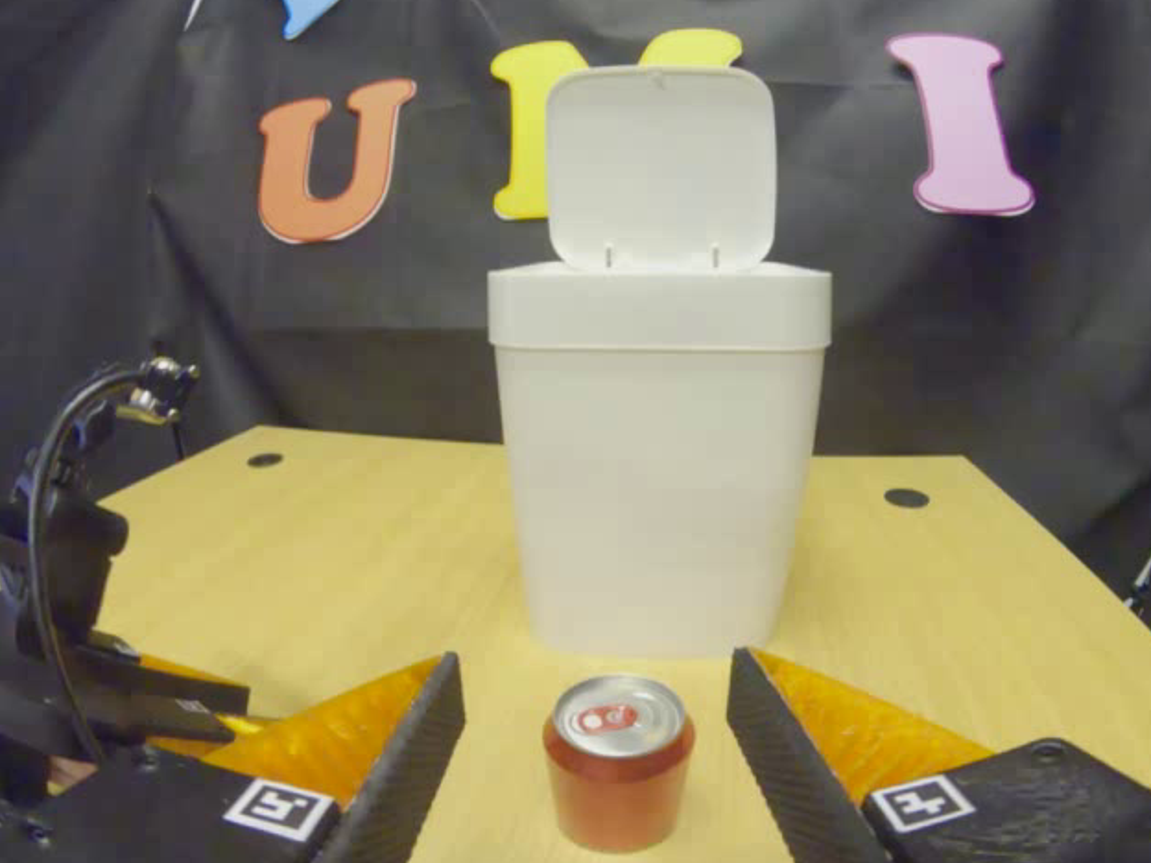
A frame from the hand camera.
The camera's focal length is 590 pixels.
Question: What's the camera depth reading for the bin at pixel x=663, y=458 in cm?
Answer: 33.5 centimeters

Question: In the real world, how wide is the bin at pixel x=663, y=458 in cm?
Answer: 18.3 centimeters

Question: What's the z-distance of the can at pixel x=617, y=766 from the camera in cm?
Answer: 18.6 centimeters

